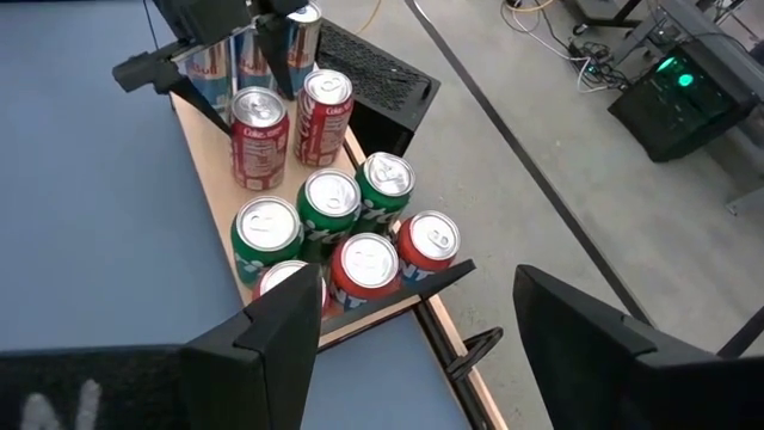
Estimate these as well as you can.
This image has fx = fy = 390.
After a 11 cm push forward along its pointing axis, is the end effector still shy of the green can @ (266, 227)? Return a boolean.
true

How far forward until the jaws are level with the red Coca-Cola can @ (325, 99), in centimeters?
36.4

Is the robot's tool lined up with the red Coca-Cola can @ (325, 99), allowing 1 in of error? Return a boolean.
false

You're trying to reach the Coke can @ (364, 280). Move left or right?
left

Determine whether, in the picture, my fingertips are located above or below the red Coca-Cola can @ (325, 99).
below

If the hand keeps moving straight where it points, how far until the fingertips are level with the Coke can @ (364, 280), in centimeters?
21.1

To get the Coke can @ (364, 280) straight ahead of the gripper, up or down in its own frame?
down

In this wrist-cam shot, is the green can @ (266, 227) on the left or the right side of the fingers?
left

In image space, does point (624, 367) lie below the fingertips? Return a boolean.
true

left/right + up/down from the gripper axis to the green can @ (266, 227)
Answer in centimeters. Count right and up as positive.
(-11.8, -7.4)

